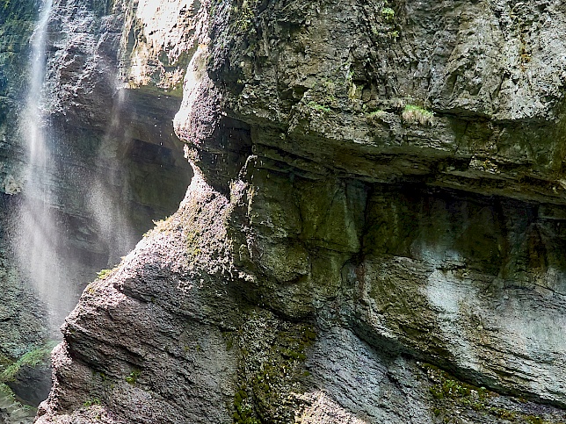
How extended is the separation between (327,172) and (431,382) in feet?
12.3

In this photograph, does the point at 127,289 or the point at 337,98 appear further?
the point at 127,289

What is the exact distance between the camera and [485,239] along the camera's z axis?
35.8 feet

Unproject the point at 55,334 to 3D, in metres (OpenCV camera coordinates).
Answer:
(-6.61, 3.60, 20.97)

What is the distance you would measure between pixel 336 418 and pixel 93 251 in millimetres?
11757

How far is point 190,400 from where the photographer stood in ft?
43.9

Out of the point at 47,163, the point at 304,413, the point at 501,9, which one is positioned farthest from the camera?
the point at 47,163

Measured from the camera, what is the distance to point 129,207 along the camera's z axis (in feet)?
66.3

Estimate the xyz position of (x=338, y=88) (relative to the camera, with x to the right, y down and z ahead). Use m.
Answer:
(0.83, -1.82, 10.72)

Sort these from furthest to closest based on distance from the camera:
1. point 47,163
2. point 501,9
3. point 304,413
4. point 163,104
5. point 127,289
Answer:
1. point 47,163
2. point 163,104
3. point 127,289
4. point 304,413
5. point 501,9

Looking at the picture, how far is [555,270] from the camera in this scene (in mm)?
10340

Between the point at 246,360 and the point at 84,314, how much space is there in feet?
11.7

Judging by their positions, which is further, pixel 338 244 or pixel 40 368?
pixel 40 368

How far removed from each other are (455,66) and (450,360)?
4298mm

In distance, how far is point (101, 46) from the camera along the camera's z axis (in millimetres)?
19232

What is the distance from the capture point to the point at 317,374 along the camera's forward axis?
12.0 meters

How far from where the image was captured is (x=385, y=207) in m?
11.8

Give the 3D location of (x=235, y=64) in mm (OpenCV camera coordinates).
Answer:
(-760, -2345, 11681)

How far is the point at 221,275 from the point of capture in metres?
13.5

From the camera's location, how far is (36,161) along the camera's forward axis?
21.3 meters

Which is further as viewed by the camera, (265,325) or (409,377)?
(265,325)

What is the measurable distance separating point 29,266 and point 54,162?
3.32 m

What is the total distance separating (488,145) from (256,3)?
4.33 meters
